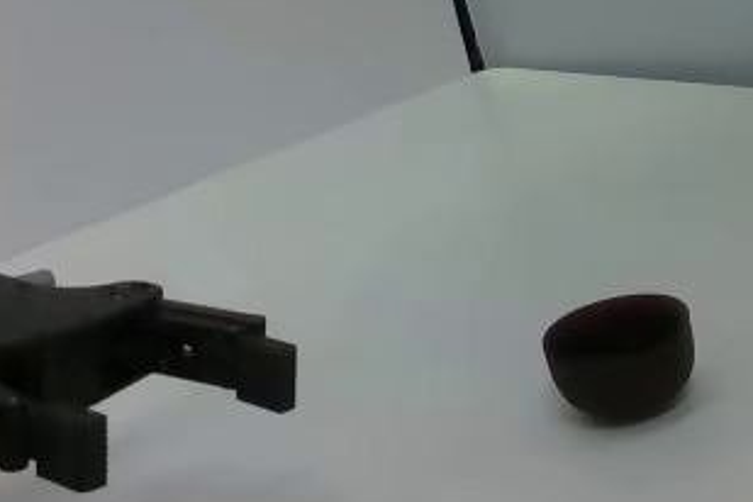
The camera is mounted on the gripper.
To lose sight of the teacup as quickly as possible by panning, which way should the camera go, right or left?
(a) right
(b) left
b
If the hand sits mid-frame, which side of it, left or right, has more room to spare because of the teacup?
(a) left
(b) right
a
